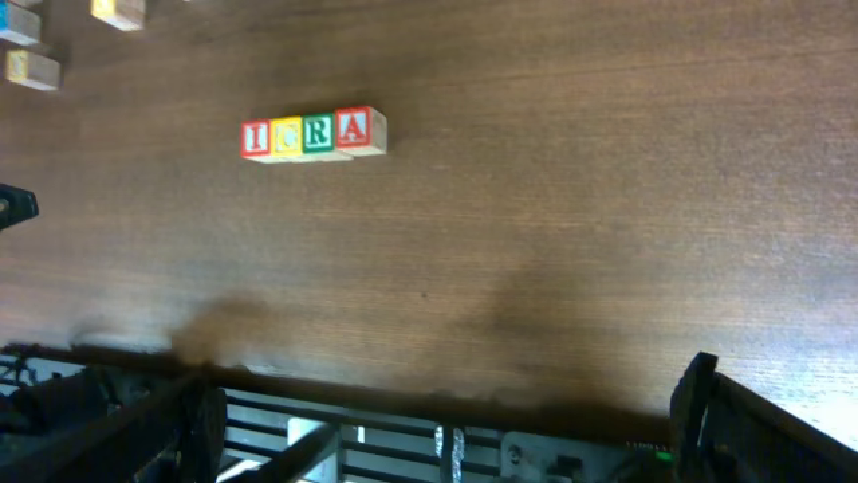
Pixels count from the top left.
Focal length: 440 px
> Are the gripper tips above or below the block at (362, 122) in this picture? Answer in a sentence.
In the picture, the gripper tips are below the block at (362, 122).
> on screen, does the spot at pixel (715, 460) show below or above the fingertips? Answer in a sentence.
In the image, the spot at pixel (715, 460) is below the fingertips.
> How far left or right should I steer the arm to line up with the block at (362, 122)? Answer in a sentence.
Lining my fingers up with the block at (362, 122) takes a sideways move of 0.049 meters left.
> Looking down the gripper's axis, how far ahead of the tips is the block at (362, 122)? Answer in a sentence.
The along-axis distance from the fingertips to the block at (362, 122) works out to 0.262 meters.
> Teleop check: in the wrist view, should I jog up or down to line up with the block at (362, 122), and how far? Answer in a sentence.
In the gripper's frame, the block at (362, 122) sits relative to its pointing line, up or down, at 0.016 meters up.
